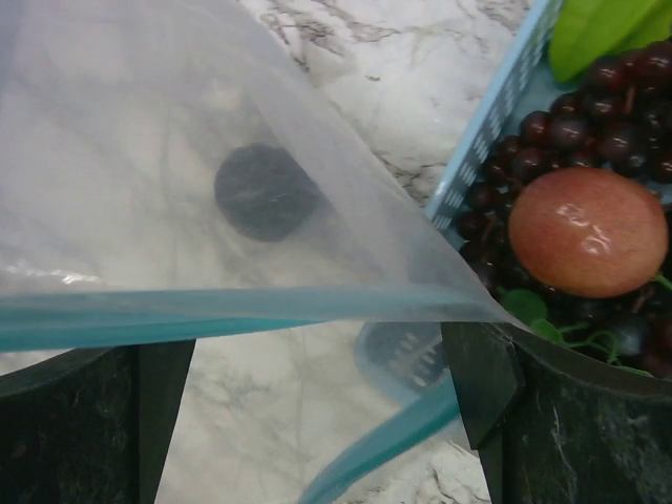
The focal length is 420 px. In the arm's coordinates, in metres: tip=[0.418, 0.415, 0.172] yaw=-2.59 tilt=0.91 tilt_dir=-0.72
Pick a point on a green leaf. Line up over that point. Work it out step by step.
Green leaf: pixel (521, 303)
Where the gripper would land: (399, 274)
Offset right in the picture: about 0.075 m
Offset up in the picture: about -0.010 m
Picture right, in the arm's axes = (cos(yaw), sin(yaw)) = (cos(-2.59), sin(-2.59)) = (-0.852, -0.524)
Picture up, in the arm's axes = (-sin(yaw), cos(yaw)) = (0.524, -0.852)
Move = offset right * picture right + offset up * picture up = 0.075 * (-0.852, -0.524) + (-0.010) * (0.524, -0.852) = (-0.069, -0.031) m
New position = tip + move = (0.418, 0.415) + (-0.069, -0.031) = (0.349, 0.384) m
Length of the move = sqrt((-0.069)^2 + (-0.031)^2) = 0.076 m
Lined up to begin with (within 0.02 m)? 0.076 >= 0.02, so no
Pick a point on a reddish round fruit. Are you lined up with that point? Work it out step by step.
Reddish round fruit: pixel (586, 226)
Where the gripper would land: (399, 274)
Offset right in the picture: about 0.098 m
Offset up in the picture: about 0.029 m
Picture right, in the arm's axes = (cos(yaw), sin(yaw)) = (cos(-2.59), sin(-2.59)) = (-0.852, -0.524)
Picture up, in the arm's axes = (-sin(yaw), cos(yaw)) = (0.524, -0.852)
Move = offset right * picture right + offset up * picture up = 0.098 * (-0.852, -0.524) + 0.029 * (0.524, -0.852) = (-0.068, -0.076) m
New position = tip + move = (0.418, 0.415) + (-0.068, -0.076) = (0.350, 0.339) m
Length of the move = sqrt((-0.068)^2 + (-0.076)^2) = 0.102 m
Lined up (within 0.02 m)? 0.102 >= 0.02, so no
